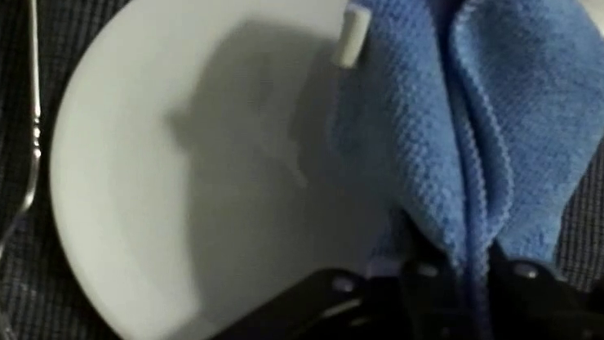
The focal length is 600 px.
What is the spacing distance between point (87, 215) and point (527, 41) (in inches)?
5.10

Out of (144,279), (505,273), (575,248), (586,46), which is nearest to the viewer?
(505,273)

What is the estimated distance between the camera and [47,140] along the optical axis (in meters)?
0.186

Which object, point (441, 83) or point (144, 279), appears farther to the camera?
point (144, 279)

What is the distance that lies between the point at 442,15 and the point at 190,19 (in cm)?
8.3

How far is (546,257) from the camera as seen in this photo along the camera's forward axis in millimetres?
156

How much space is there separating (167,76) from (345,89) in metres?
0.066

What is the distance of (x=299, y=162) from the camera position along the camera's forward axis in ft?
0.628

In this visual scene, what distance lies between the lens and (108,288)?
176mm

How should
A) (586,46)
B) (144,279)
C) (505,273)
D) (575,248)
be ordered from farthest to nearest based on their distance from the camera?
(575,248), (144,279), (586,46), (505,273)

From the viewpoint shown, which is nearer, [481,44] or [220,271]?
[481,44]

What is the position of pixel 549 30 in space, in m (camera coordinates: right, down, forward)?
(0.059, -0.033, 0.140)

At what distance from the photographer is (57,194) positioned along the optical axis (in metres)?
0.177

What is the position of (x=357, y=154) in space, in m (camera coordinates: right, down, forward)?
(0.014, -0.004, 0.148)

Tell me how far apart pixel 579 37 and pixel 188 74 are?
11.3 cm

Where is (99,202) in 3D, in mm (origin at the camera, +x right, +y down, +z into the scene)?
(-59, 10, 180)

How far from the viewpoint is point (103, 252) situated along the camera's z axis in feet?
0.583

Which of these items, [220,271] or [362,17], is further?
[220,271]

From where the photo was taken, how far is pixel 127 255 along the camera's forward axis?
179mm

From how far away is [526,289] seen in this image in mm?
118

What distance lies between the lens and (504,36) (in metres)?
0.140

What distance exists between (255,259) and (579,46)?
0.108 m
